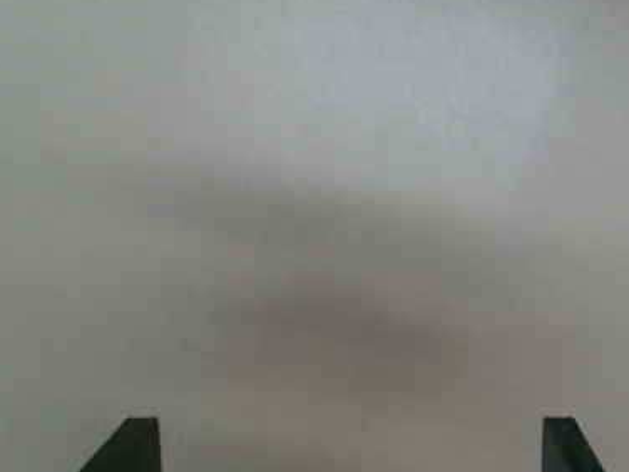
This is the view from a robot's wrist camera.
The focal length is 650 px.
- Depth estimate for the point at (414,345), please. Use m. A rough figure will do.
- Approximately 0.47 m
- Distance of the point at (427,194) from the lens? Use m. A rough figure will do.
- Approximately 0.45 m
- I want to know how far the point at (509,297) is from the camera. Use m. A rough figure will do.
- Approximately 0.45 m
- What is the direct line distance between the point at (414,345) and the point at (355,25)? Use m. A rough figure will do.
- Approximately 0.23 m
